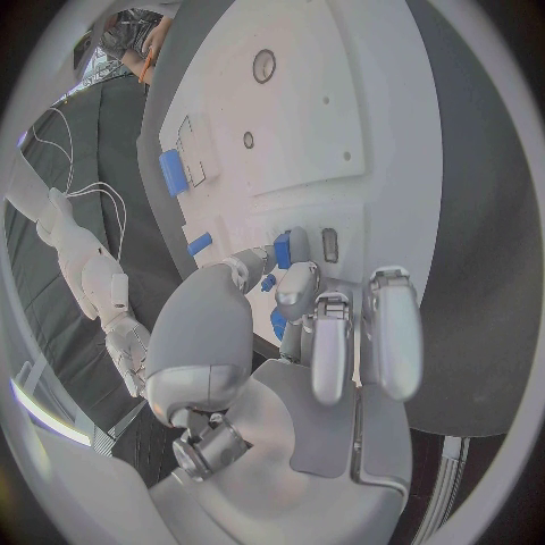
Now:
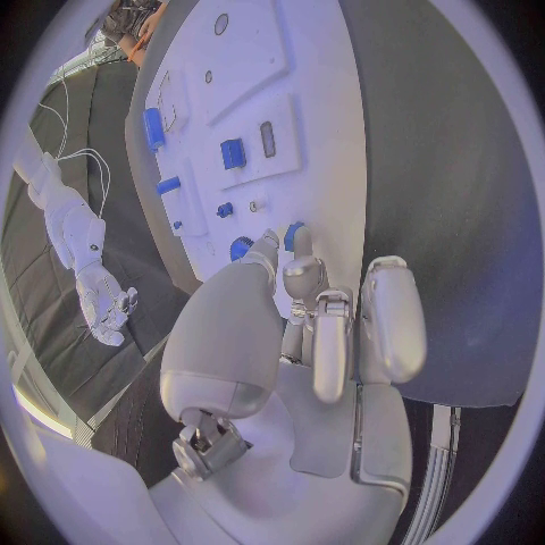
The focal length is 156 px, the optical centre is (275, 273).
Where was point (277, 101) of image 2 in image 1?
[348, 209]
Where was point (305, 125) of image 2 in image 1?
[374, 240]
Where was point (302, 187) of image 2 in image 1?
[360, 291]
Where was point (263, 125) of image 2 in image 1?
[327, 229]
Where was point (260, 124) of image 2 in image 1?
[323, 225]
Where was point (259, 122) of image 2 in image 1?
[322, 222]
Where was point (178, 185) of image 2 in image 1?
[210, 242]
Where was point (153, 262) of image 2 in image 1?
[173, 280]
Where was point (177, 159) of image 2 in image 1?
[206, 212]
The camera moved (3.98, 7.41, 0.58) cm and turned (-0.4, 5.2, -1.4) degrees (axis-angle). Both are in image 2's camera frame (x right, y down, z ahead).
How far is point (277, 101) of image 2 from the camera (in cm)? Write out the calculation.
In image 1: (348, 209)
Lens distortion: too large to triangulate
Estimated depth ≈ 9.4 cm
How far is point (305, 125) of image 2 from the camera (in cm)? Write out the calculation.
In image 1: (374, 240)
Lens distortion: too large to triangulate
Estimated depth ≈ 9.9 cm
